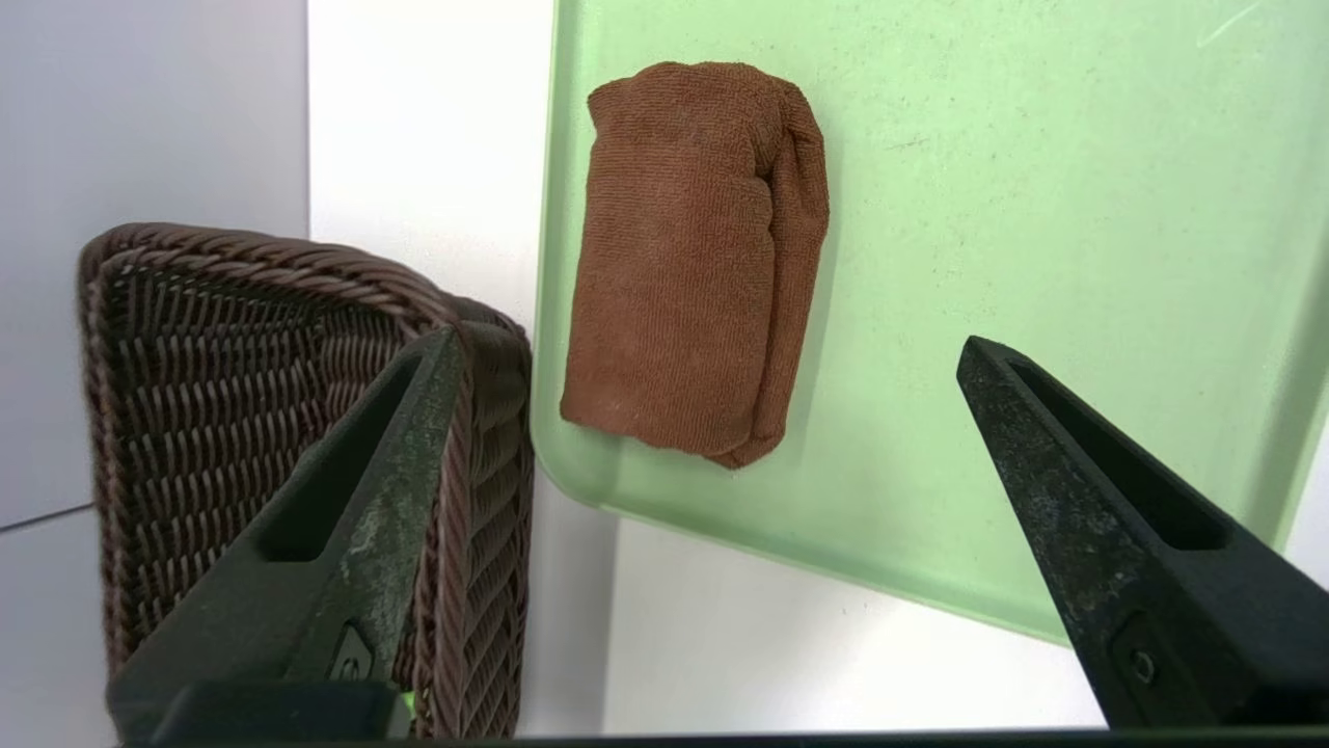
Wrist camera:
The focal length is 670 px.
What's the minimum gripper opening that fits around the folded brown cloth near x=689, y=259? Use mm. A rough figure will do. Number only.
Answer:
81
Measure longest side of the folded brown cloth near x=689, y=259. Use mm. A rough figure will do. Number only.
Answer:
126
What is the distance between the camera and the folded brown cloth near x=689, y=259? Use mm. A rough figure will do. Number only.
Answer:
214
